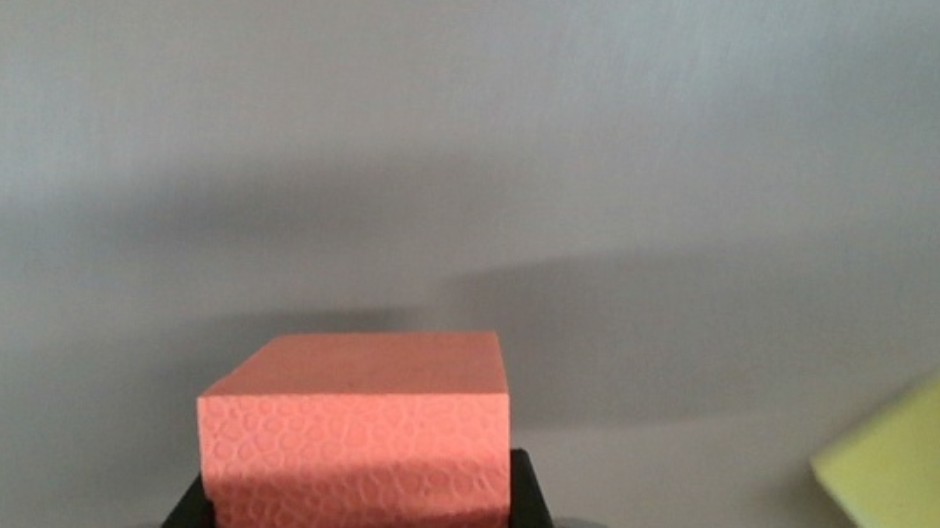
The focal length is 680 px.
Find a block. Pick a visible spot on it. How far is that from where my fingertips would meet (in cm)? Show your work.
Where the fingertips would meet: at (370, 476), depth: about 16.4 cm
Block: at (353, 450), depth: about 12.3 cm
Forward = object depth - fingertip depth = 12.3 - 16.4 = -4.1 cm
Right of the fingertips: about 0.0 cm
Down from the fingertips: about -2.0 cm
Total distance = sqrt(forward^2 + right^2 + down^2) = sqrt((-4.1)^2 + 0.0^2 + (-2.0)^2) = 4.6 cm
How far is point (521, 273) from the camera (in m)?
0.247
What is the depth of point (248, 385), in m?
0.133
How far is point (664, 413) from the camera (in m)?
0.252
